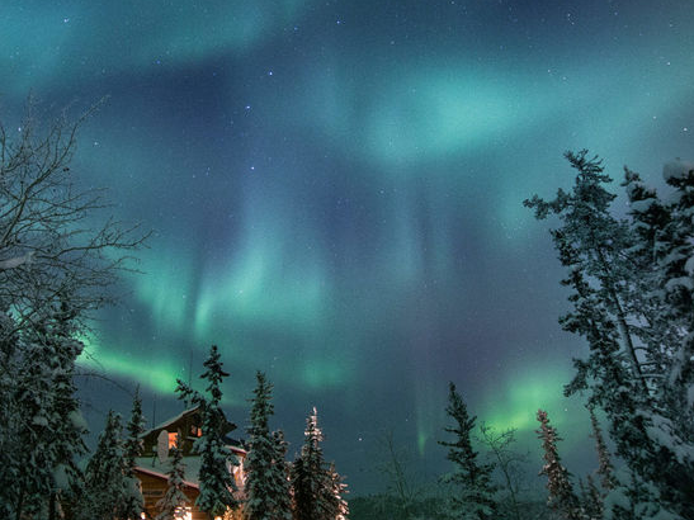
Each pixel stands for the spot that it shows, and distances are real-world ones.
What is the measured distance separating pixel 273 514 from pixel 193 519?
11.3 m

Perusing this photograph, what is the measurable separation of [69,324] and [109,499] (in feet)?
90.3

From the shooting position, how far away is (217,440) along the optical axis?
3616 cm

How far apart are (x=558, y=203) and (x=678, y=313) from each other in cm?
789

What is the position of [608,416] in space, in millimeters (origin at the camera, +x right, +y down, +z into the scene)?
(8856, 5262, 19470)

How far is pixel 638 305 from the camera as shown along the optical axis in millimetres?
19917

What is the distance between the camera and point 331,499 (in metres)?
51.5

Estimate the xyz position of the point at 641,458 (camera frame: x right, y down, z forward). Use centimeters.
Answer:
(910, 613, 1811)

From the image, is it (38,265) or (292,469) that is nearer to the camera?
(38,265)

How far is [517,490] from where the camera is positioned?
172 ft

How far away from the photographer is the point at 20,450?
71.2 ft

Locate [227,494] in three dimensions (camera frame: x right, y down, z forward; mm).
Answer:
(-9565, 16822, 35506)

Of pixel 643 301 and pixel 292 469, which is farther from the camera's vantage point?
pixel 292 469

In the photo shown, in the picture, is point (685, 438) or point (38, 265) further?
point (685, 438)

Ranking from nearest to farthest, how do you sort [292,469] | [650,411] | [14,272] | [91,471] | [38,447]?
[14,272] → [650,411] → [38,447] → [91,471] → [292,469]

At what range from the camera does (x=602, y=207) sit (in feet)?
68.7

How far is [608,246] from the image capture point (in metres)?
20.6

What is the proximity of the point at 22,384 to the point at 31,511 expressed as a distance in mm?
11886

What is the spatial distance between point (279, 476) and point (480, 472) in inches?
645

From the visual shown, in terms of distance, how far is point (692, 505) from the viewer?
17.7m

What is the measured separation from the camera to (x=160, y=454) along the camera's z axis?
186ft

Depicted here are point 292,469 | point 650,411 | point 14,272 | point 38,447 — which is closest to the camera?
point 14,272

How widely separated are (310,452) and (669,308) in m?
39.6
